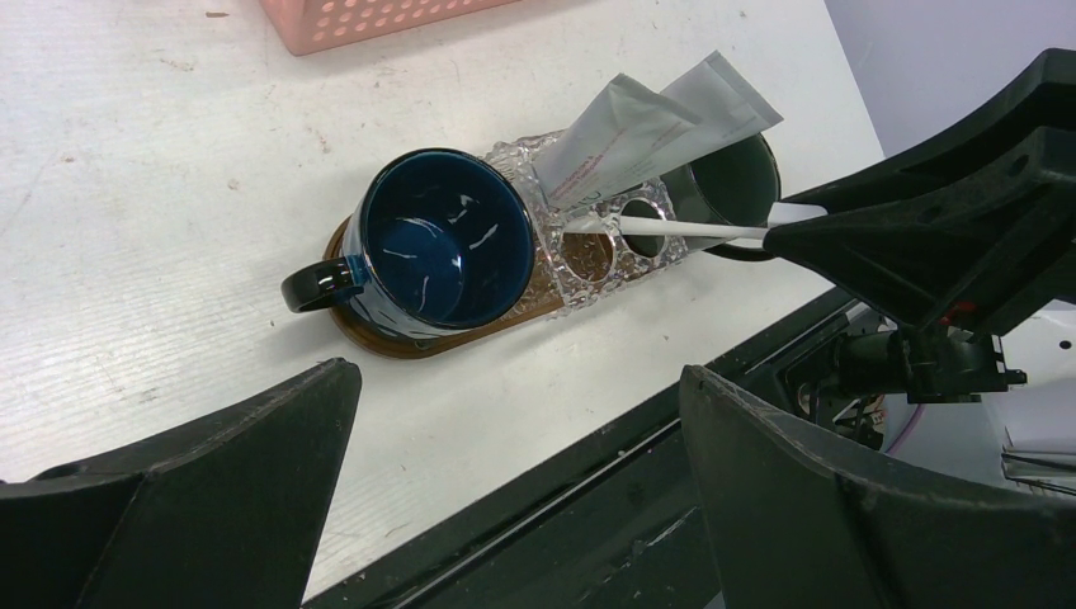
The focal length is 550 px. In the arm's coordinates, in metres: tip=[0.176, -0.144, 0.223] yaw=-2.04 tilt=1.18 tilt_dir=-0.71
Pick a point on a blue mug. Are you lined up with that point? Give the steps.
Blue mug: pixel (428, 275)
Spot straight below the gripper: (350, 406)
Error right in the image: about 0.034 m
Error up in the image: about 0.080 m
Image right, in the arm's axes = (cos(yaw), sin(yaw)) = (cos(-2.04), sin(-2.04)) = (-0.452, -0.892)
Image up, in the arm's axes = (-sin(yaw), cos(yaw)) = (0.892, -0.452)
Move = error right * image right + error up * image up = 0.034 * (-0.452, -0.892) + 0.080 * (0.892, -0.452) = (0.056, -0.066) m
Target = tip + move = (0.176, -0.144) + (0.056, -0.066) = (0.232, -0.210) m
Length of the move = sqrt(0.056^2 + (-0.066)^2) = 0.087 m
Lined up (within 0.02 m)? 0.087 >= 0.02, so no
